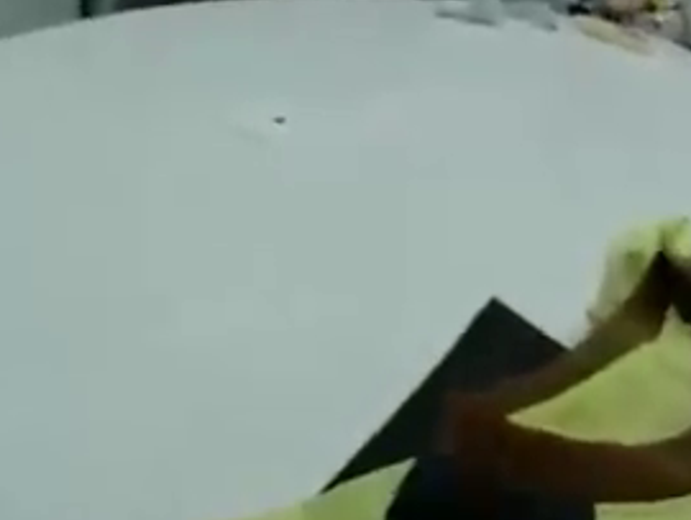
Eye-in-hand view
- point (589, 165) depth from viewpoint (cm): 41
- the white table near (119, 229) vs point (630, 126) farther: point (630, 126)
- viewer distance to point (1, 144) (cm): 35
